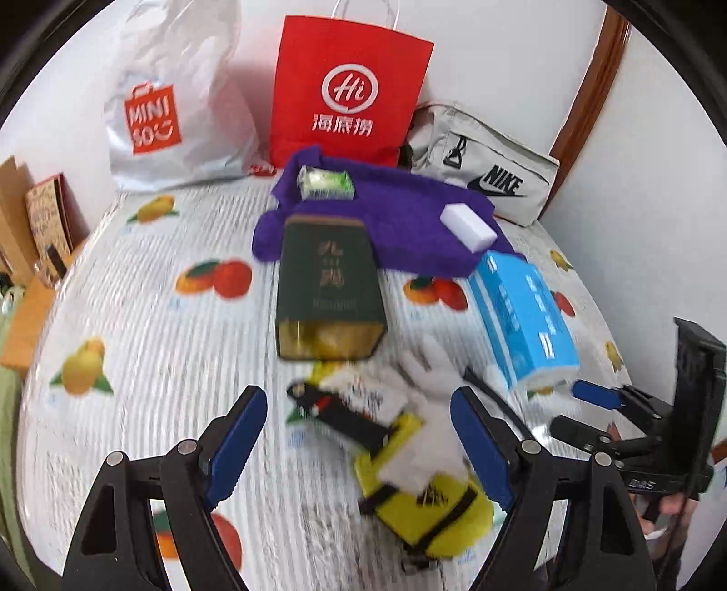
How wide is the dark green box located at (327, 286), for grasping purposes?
77 millimeters.
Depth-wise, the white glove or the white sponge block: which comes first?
The white glove.
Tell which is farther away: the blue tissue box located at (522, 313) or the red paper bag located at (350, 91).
The red paper bag.
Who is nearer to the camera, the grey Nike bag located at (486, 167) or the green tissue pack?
The green tissue pack.
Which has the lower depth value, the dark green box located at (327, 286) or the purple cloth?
The dark green box.
